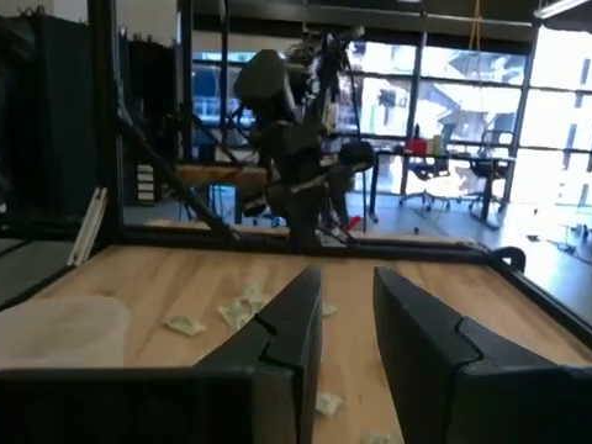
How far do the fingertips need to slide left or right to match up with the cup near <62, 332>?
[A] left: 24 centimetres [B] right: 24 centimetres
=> A
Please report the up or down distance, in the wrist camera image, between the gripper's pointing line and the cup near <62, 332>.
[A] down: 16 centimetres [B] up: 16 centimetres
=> A
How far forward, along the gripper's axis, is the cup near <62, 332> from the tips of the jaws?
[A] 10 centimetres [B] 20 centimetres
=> B
